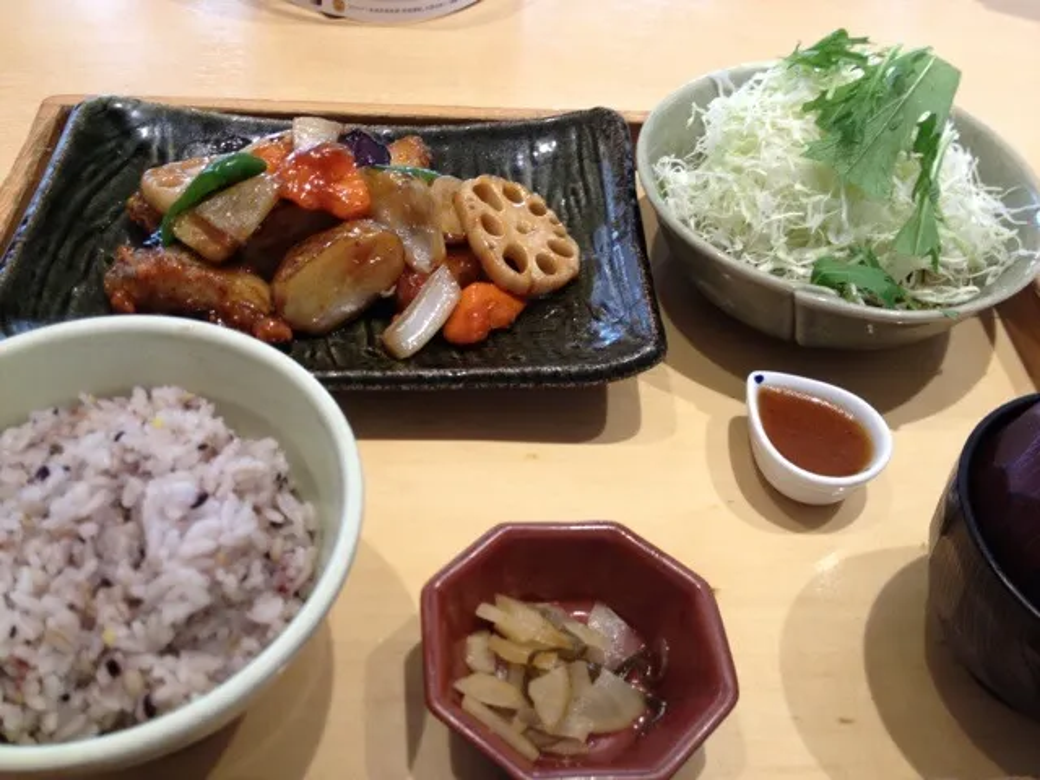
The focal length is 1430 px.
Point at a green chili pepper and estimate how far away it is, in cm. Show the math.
Location: (210, 186)
Endpoints: (160, 228), (252, 155)
Apparent size = √((252 − 160)² + (228 − 155)²) = 117 px
Actual size ≈ 4.2 cm
Distance from the camera = focal length × actual size ÷ apparent size = 1430 × 4.2 ÷ 117 = 51.3 cm
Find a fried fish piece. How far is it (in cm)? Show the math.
Location: (192, 291)
Endpoints: (109, 268), (291, 329)
Apparent size = √((291 − 109)² + (329 − 268)²) = 192 px
Actual size ≈ 6.7 cm
Distance from the camera = focal length × actual size ÷ apparent size = 1430 × 6.7 ÷ 192 = 49.9 cm
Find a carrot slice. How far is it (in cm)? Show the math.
Location: (325, 181)
Endpoints: (283, 163), (371, 202)
Apparent size = √((371 − 283)² + (202 − 163)²) = 96 px
Actual size ≈ 3.4 cm
Distance from the camera = focal length × actual size ÷ apparent size = 1430 × 3.4 ÷ 96 = 50.6 cm
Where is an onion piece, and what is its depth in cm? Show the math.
Location: (423, 316)
Endpoints: (392, 355), (454, 277)
Apparent size = √((454 − 392)² + (355 − 277)²) = 100 px
Actual size ≈ 3.5 cm
Distance from the camera = focal length × actual size ÷ apparent size = 1430 × 3.5 ÷ 100 = 50.0 cm
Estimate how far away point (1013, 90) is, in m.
0.677
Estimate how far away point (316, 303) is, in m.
0.501
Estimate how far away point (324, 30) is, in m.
0.671
